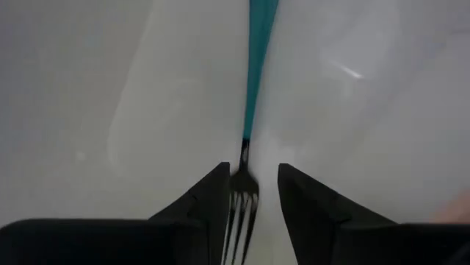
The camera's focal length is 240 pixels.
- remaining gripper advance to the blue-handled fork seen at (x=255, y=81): 1.0 in.
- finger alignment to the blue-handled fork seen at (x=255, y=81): Left by 0.0 in / up by 1.6 in.
